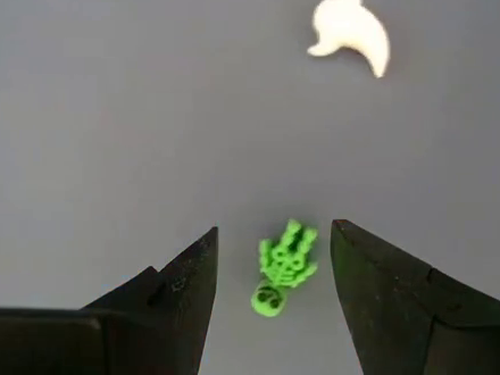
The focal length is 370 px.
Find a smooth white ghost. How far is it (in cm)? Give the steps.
Position in the image: (348, 27)
Edges: (314, 11), (387, 34)
Apparent span = sqrt((387 - 314)^2 + (34 - 11)^2) = 77 px
True span: about 2.7 cm
Depth = focal length * true span / apparent span = 370 * 2.7 / 77 = 13.0 cm
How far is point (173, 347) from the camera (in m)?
0.060
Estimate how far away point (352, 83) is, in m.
0.137
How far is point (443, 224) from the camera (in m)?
0.132
